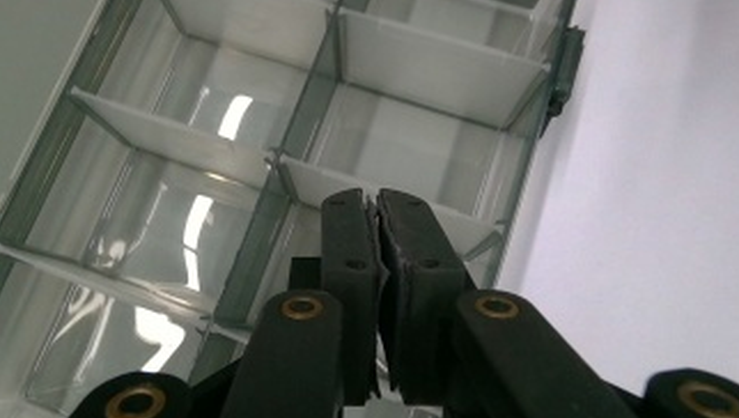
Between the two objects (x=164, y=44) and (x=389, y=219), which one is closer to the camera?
(x=389, y=219)

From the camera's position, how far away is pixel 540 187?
17.7cm

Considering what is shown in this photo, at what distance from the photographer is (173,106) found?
0.591ft

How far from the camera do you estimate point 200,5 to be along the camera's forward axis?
0.537ft

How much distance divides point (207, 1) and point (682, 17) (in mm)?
173

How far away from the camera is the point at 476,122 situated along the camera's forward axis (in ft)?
0.598

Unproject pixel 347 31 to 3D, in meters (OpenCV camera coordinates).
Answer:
(-0.007, -0.054, 0.152)

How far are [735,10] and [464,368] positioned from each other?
0.659 ft

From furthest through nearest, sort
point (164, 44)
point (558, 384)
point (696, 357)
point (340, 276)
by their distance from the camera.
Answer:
point (164, 44) → point (696, 357) → point (340, 276) → point (558, 384)

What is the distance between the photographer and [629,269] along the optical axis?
171mm

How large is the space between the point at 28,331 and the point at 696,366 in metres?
0.220

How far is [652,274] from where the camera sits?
0.559ft

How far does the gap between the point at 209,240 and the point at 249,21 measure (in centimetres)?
7.5

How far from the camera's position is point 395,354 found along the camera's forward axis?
8.4cm

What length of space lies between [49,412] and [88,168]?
8.4 centimetres

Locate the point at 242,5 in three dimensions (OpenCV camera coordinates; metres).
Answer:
(-0.041, -0.064, 0.158)

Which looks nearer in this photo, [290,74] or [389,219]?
[389,219]

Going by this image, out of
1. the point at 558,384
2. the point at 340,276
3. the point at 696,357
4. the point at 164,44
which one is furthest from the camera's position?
the point at 164,44

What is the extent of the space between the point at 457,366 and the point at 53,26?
7.85 inches

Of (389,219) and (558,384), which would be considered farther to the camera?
(389,219)

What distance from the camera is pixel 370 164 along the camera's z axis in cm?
17.7

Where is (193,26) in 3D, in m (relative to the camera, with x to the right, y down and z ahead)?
(-0.064, -0.066, 0.179)

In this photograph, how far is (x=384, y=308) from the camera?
9.1cm
